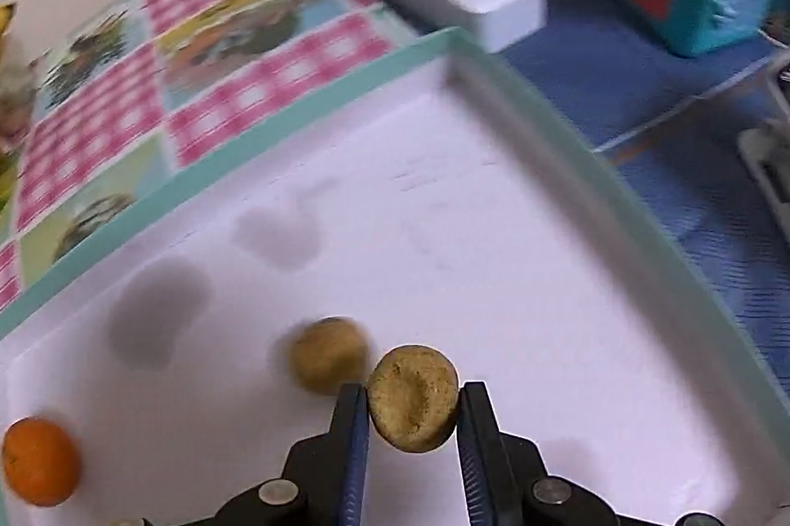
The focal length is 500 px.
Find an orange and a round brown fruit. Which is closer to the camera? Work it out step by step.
Orange: pixel (40, 461), depth ≈ 14.6 cm
Round brown fruit: pixel (414, 399), depth ≈ 11.0 cm
Depths: 11.0 < 14.6
Closer to the camera: round brown fruit
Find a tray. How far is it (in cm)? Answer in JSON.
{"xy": [491, 199], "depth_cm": 18.7}
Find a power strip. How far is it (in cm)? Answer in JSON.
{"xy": [507, 4], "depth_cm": 21.1}
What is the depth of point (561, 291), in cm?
16.6
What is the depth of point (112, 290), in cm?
20.4
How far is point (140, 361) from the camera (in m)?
0.186
